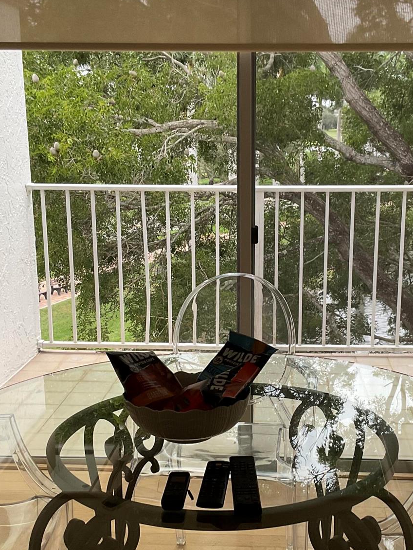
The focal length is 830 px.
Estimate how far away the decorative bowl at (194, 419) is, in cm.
185.6
